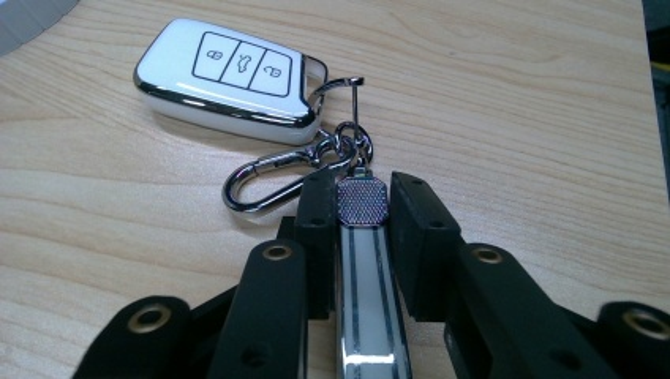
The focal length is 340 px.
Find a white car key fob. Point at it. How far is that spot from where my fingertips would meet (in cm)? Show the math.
Where the fingertips would meet: at (361, 209), depth ≈ 11.2 cm
White car key fob: at (220, 78), depth ≈ 11.6 cm
Forward = object depth − fingertip depth = 11.6 − 11.2 = 0.4 cm
Right of the fingertips ≈ -4.7 cm
Down from the fingertips ≈ -4.4 cm
Distance = √(forward² + right² + down²) = √(0.4² + (-4.7)² + (-4.4)²) = 6.5 cm
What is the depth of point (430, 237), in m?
0.073
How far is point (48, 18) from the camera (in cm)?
14.2
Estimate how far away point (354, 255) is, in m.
0.089
